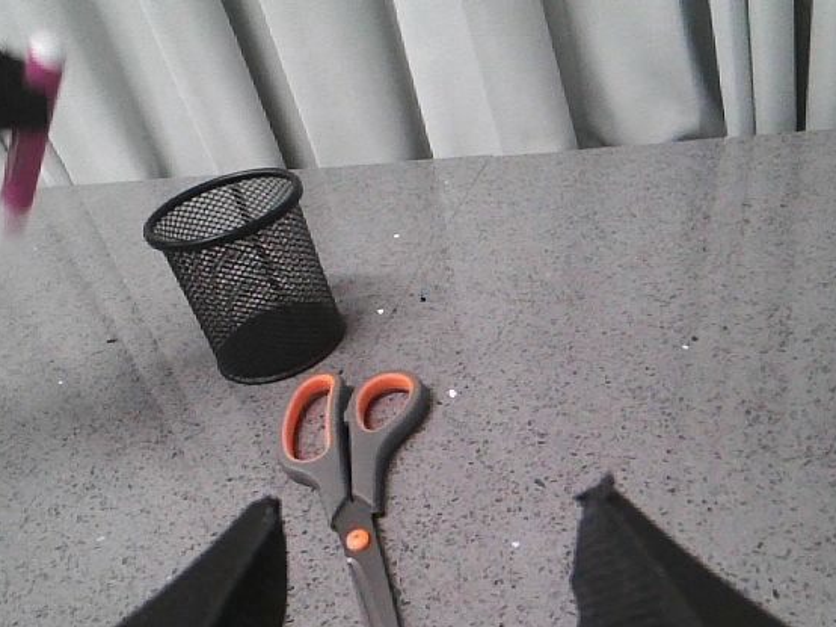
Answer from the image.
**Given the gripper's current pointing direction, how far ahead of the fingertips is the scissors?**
0.205 m

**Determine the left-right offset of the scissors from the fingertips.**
0.039 m left

